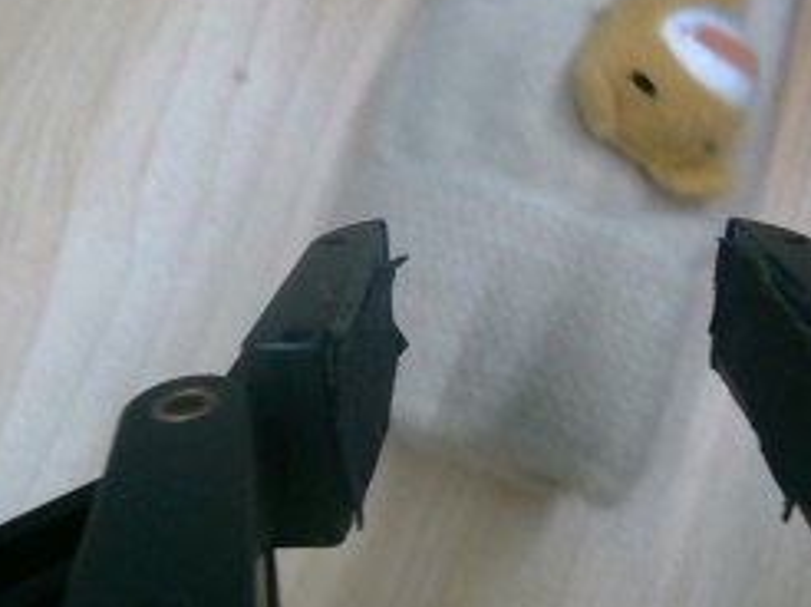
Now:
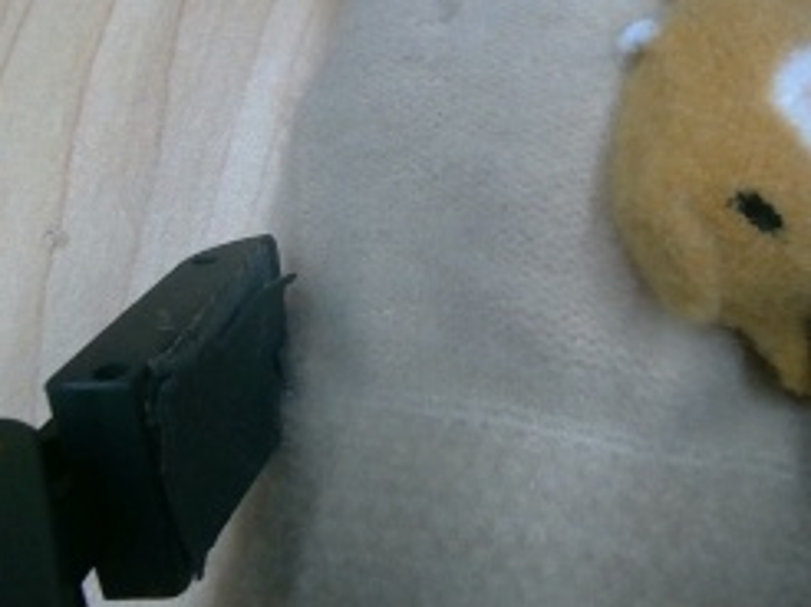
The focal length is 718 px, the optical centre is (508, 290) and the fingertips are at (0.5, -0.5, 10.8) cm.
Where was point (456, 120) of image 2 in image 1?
[503, 31]
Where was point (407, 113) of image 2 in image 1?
[477, 24]
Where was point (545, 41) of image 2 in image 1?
out of view
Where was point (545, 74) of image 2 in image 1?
[555, 14]
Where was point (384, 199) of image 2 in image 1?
[454, 66]
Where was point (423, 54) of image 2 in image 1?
out of view
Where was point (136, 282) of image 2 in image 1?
[289, 117]
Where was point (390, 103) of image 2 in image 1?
[468, 18]
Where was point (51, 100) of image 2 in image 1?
out of view
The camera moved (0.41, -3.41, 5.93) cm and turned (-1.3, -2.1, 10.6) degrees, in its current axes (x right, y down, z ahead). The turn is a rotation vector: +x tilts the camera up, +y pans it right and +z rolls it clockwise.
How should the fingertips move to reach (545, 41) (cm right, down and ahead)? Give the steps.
In image 1: out of view, so can't triangulate
Depth by eye ≈ 10.3 cm
Right of the camera = (x - centre x) · depth / focal length = (545 - 508) · 10.3 / 718 = 0.5 cm
Down from the camera = (y - centre y) · depth / focal length = (41 - 290) · 10.3 / 718 = -3.6 cm
From the fingertips = (right, down, depth) - fingertips = (0.5, -3.6, 10.3) - (0.5, -0.5, 10.8) = (0.0, -3.1, -0.5) cm
Between the fingers? no
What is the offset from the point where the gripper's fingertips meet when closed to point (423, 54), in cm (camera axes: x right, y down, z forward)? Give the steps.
In image 1: out of view, so can't triangulate
Depth by eye ≈ 10.7 cm
Right of the camera = (x - centre x) · depth / focal length = (423 - 508) · 10.7 / 718 = -1.3 cm
Down from the camera = (y - centre y) · depth / focal length = (54 - 290) · 10.7 / 718 = -3.5 cm
From the fingertips = (right, down, depth) - fingertips = (-1.3, -3.5, 10.7) - (0.5, -0.5, 10.8) = (-1.8, -3.0, -0.1) cm
Between the fingers? no
